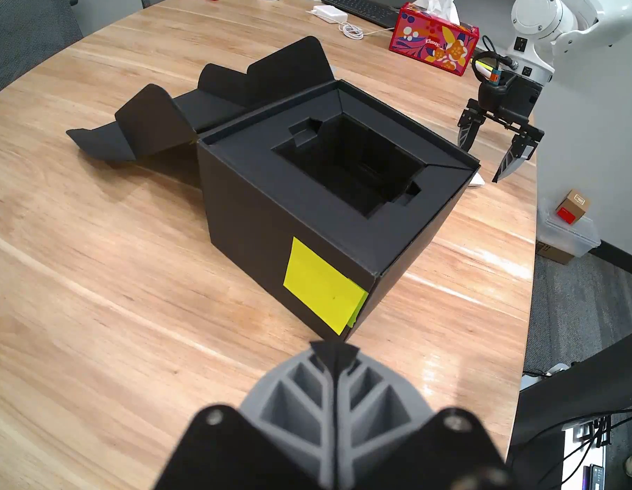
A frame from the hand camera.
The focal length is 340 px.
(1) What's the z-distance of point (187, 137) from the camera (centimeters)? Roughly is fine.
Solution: 34
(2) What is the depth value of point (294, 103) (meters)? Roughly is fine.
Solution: 0.39
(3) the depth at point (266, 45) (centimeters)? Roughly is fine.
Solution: 83
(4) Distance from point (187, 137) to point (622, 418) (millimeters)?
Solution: 1775
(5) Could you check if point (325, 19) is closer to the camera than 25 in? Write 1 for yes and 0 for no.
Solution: 0
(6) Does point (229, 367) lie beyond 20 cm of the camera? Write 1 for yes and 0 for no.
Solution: 1
